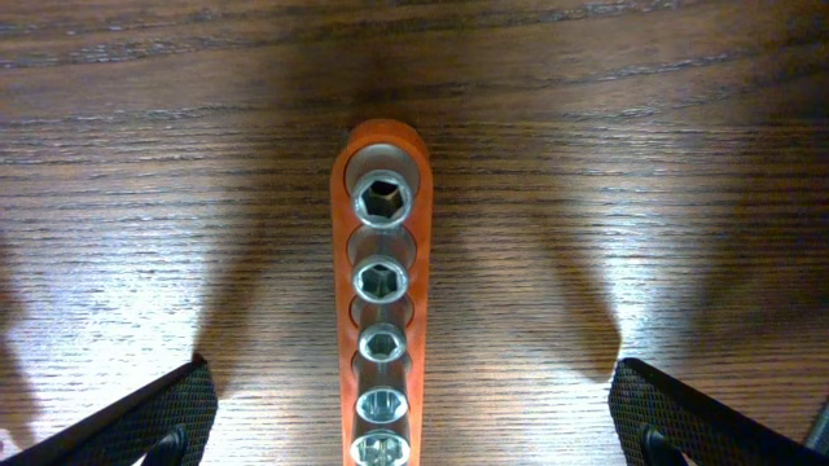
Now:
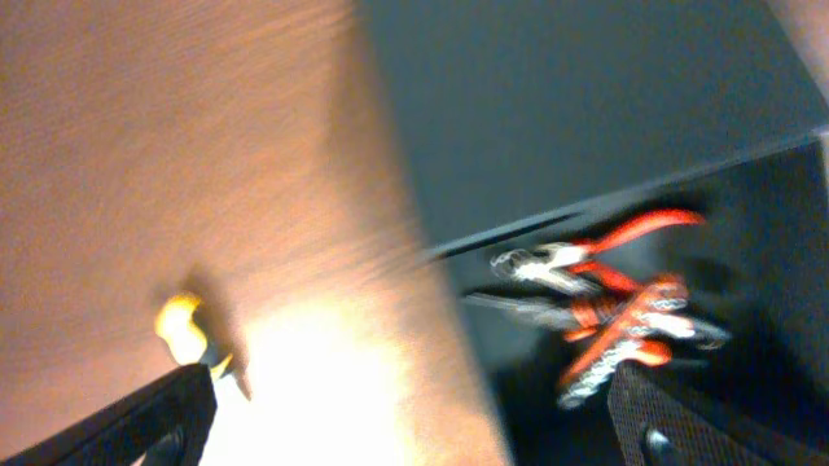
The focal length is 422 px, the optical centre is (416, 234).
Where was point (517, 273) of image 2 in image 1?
out of view
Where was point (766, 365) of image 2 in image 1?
out of view
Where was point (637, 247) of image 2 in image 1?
out of view
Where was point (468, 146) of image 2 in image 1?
out of view
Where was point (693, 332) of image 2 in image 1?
out of view
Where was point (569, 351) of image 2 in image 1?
out of view
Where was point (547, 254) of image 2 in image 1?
out of view
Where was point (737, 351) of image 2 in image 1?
out of view
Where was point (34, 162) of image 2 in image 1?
out of view
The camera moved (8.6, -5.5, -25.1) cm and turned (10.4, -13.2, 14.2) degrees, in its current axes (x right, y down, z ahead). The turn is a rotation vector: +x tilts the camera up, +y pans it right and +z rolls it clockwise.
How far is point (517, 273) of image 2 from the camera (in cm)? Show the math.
In image 1: out of view, so can't triangulate
Depth ≈ 29.2 cm
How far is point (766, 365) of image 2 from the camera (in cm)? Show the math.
In image 1: out of view, so can't triangulate
Depth ≈ 29.8 cm
